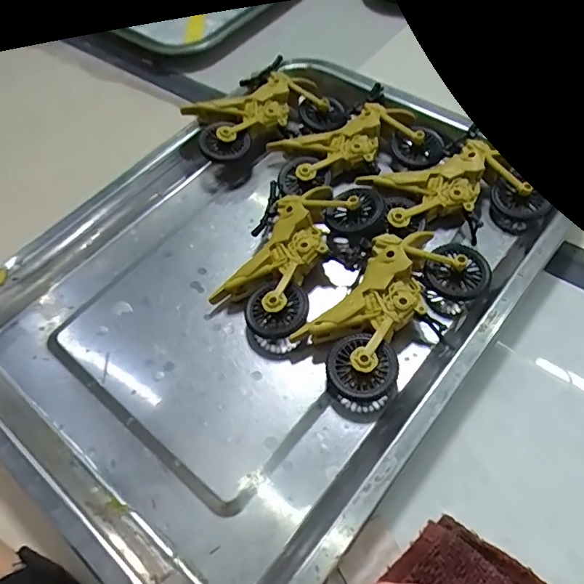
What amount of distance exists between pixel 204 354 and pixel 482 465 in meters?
0.161

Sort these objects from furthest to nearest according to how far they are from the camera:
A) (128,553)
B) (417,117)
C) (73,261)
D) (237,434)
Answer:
1. (417,117)
2. (73,261)
3. (237,434)
4. (128,553)

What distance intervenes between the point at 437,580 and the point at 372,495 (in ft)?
0.139

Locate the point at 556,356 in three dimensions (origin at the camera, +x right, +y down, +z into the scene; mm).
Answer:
(145, 35, 272)

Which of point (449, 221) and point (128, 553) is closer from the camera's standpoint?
point (128, 553)

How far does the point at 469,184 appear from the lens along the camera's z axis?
326mm

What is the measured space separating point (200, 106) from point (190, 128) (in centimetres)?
2.2

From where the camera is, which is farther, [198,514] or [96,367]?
[96,367]

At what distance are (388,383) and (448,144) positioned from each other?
0.619 feet

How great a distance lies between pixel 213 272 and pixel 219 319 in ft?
0.126

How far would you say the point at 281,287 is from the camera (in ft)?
0.950

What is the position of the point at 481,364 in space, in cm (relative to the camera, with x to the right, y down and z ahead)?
(10.7, 4.1, 27.8)

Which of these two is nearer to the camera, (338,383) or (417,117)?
(338,383)

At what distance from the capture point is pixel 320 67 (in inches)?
16.14

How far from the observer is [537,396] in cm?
26.3

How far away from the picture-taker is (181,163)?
1.221ft

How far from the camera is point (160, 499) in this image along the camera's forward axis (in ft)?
0.817

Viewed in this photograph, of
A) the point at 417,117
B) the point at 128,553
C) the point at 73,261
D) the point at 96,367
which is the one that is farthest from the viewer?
the point at 417,117

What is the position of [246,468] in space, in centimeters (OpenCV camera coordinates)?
(-2.3, 9.0, 25.2)

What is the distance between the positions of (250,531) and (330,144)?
25.7 centimetres

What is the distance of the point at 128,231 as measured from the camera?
34.2 centimetres

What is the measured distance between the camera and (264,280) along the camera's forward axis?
1.002 ft

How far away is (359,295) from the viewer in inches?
11.22
